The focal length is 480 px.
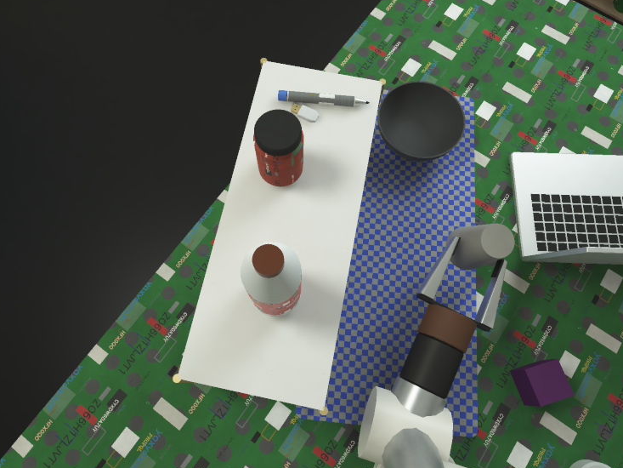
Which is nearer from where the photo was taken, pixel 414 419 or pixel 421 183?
pixel 414 419

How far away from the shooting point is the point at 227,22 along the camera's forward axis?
2.05 meters

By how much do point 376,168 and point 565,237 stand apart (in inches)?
14.43

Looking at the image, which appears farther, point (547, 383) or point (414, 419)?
point (547, 383)

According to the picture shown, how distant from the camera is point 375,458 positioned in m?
0.68

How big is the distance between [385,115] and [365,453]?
600mm

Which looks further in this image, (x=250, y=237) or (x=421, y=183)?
(x=421, y=183)

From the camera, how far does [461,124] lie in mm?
897

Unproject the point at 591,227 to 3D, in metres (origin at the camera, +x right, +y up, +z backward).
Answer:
(0.515, 0.012, -0.888)

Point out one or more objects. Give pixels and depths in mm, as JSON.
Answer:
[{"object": "block", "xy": [541, 383], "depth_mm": 759}, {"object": "bottle", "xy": [272, 278], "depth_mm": 458}, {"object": "marker", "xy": [319, 99], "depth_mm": 667}]

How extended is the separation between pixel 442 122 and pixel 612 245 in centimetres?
38.1

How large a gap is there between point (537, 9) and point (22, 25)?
2.04 m

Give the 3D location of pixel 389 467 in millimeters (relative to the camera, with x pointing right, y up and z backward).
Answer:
(103, -308, -635)

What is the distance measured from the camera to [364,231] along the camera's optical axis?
887 mm

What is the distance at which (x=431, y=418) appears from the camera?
0.68m

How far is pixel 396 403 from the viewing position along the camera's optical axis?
0.69 meters

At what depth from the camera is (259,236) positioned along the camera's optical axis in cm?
61.8

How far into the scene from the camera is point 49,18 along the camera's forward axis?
2035mm
